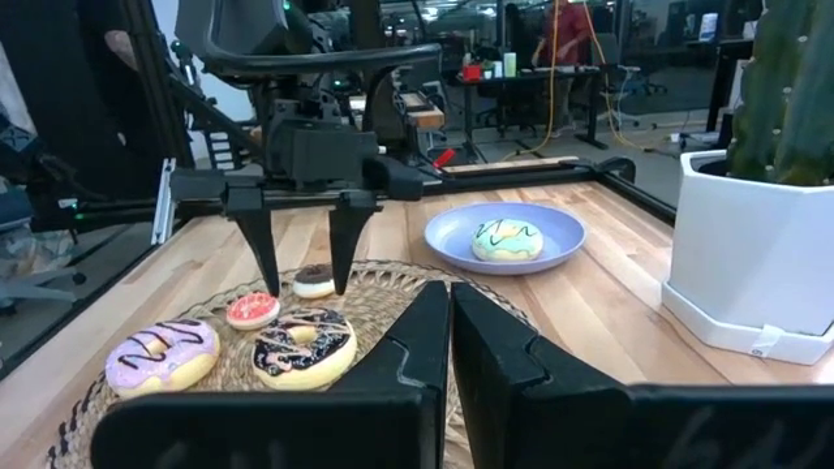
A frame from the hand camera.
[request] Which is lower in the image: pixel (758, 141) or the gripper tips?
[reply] In the image, the gripper tips appear lower than pixel (758, 141).
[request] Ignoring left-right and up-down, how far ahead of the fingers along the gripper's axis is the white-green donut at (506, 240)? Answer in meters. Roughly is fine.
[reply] Roughly 0.35 m ahead of the tips.
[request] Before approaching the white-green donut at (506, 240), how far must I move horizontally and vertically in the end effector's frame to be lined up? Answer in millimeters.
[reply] The gripper should go 93 mm right and 123 mm down.
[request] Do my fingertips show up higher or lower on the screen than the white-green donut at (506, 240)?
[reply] The fingertips are lower in the image.
